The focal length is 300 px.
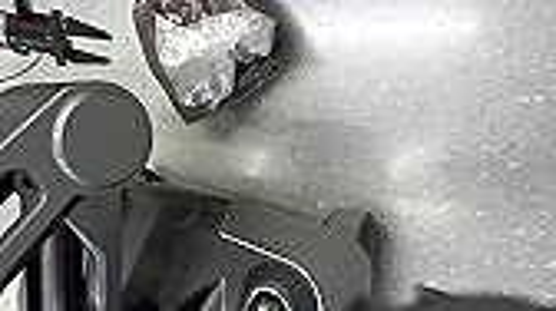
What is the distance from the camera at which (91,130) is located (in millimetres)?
276

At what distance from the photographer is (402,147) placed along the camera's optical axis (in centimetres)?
51.8

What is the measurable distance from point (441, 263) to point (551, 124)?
0.839 feet

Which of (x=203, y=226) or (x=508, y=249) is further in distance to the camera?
(x=508, y=249)

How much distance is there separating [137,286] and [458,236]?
20.38 inches

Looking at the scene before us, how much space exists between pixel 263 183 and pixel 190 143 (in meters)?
0.243

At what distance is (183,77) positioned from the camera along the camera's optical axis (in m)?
0.570

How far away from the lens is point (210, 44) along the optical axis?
51.2cm

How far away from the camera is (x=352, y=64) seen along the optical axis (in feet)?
1.859

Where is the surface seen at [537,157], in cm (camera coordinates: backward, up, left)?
(-42.3, -0.3, -36.9)

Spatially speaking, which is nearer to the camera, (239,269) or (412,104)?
(239,269)

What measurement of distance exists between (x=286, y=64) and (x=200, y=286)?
18.06 inches

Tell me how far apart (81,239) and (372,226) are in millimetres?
387

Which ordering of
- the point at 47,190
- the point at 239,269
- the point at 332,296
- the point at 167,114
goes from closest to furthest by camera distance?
the point at 47,190
the point at 332,296
the point at 239,269
the point at 167,114

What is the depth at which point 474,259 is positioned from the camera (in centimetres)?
46.0

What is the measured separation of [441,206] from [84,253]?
50.3 centimetres

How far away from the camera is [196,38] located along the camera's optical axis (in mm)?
497

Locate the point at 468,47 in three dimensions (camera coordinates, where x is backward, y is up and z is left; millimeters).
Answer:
(-471, 170, -301)

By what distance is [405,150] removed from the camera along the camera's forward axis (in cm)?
51.5

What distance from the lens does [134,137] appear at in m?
0.308

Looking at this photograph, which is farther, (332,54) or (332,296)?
(332,54)

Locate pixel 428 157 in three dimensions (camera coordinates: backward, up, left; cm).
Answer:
(-49.7, -0.3, -25.1)

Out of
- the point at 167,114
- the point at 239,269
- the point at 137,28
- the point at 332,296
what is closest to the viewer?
the point at 332,296
